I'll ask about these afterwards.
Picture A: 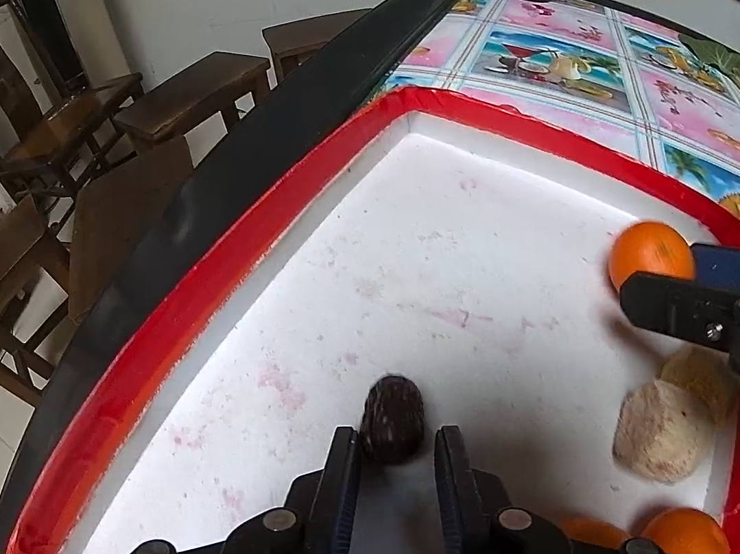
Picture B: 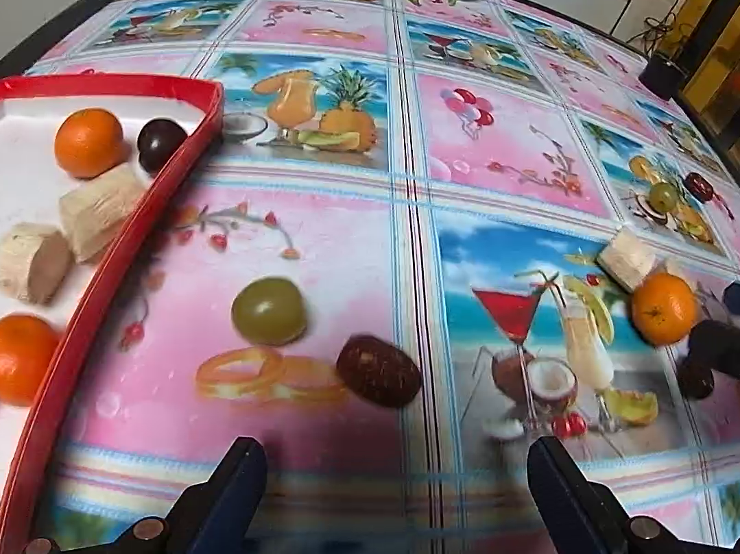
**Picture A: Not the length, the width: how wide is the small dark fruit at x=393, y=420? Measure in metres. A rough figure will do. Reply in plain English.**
The small dark fruit at x=393, y=420 measures 0.02 m across.

